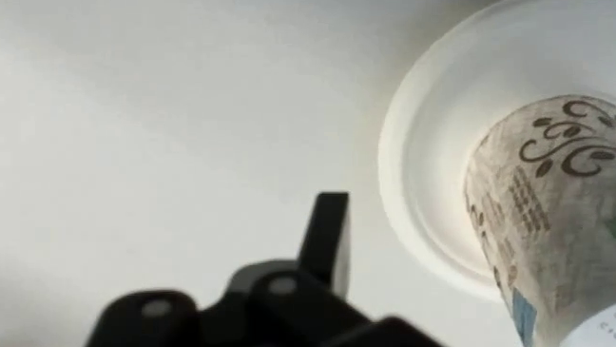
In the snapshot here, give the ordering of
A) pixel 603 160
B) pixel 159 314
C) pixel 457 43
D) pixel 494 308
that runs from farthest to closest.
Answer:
pixel 494 308
pixel 457 43
pixel 603 160
pixel 159 314

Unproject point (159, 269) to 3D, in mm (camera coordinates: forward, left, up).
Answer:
(335, 67, -44)

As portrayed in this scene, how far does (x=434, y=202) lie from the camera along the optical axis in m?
0.30

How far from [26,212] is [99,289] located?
0.05 m

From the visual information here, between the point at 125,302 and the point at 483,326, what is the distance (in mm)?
264

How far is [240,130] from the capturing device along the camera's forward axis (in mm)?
293

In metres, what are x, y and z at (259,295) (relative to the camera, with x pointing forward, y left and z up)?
(0.116, 0.007, -0.020)

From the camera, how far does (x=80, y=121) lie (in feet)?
0.97

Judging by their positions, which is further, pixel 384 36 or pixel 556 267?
pixel 384 36

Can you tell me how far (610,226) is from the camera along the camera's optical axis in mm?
207

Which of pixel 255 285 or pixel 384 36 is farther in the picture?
pixel 384 36

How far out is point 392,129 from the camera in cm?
28.6

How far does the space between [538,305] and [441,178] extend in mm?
98

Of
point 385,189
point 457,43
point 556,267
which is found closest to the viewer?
point 556,267

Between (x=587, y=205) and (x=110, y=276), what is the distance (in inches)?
8.64

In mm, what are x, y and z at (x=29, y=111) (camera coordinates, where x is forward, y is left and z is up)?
(294, 109, 25)

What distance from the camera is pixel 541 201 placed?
0.766ft

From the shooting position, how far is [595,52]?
0.855ft

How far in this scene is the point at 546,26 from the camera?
25.7 cm

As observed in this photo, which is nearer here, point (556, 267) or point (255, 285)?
point (255, 285)

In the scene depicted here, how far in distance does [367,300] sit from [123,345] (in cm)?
24.4

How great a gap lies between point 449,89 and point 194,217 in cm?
12.6

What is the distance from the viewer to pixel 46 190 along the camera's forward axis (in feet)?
1.03
